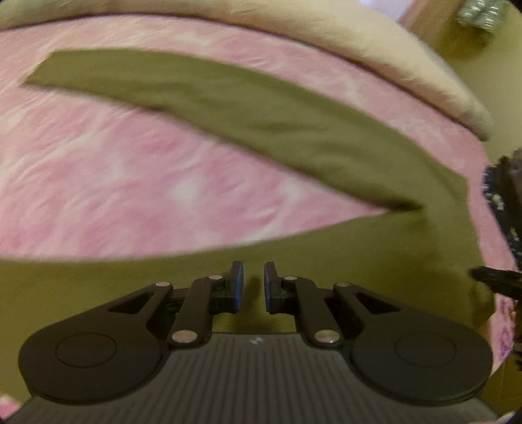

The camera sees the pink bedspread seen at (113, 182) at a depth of 19.1 cm.
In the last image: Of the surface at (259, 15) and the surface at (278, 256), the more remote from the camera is the surface at (259, 15).
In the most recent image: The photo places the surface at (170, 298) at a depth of 8.8 cm.
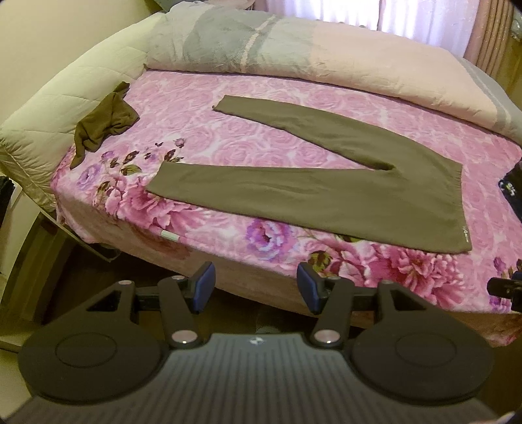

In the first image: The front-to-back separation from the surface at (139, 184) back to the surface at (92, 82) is 3.7 cm.
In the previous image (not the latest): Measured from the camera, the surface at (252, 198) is 22.8 cm away.
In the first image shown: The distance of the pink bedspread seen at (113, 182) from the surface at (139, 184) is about 2.4 cm.
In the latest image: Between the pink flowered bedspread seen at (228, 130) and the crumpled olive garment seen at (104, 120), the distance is 47.4 cm.
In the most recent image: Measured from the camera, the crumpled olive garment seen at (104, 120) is 72.8 cm away.
